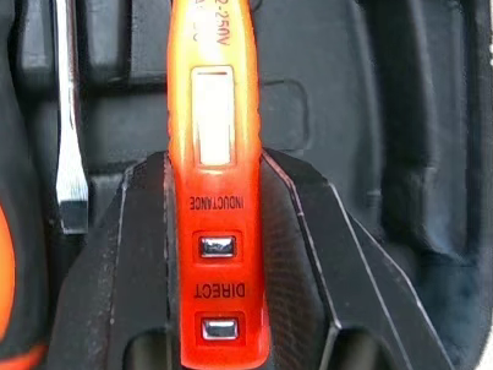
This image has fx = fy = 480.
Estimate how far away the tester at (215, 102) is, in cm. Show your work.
True size ≈ 1.8 cm
Opposite edges: (167, 105), (259, 101)
Size in the image = √((259 − 167)² + (105 − 101)²) = 92 px
Distance = focal length × true size ÷ size in the image = 480 × 1.8 ÷ 92 = 9.4 cm
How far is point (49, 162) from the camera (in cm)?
11.9
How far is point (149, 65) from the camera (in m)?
0.123
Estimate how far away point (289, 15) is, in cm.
13.1
